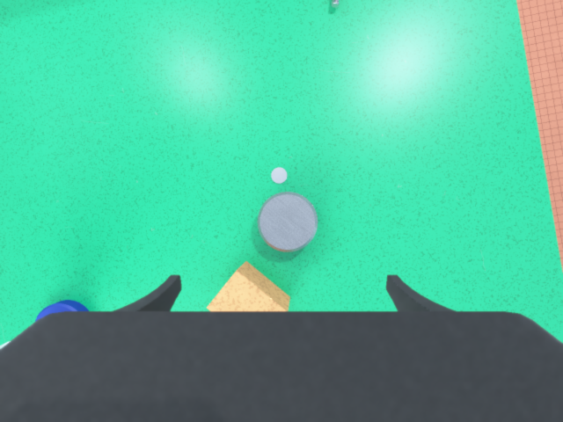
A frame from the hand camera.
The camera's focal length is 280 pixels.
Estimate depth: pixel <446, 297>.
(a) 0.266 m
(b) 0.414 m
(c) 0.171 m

b

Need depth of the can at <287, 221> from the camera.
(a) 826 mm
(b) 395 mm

b

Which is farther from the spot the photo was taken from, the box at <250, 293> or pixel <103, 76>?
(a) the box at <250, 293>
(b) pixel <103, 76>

b

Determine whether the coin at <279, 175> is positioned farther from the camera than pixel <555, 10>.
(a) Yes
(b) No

b

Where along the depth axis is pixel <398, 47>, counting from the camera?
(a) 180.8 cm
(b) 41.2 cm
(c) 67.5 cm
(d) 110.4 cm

b

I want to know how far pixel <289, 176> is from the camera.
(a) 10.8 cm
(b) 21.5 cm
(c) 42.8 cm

c

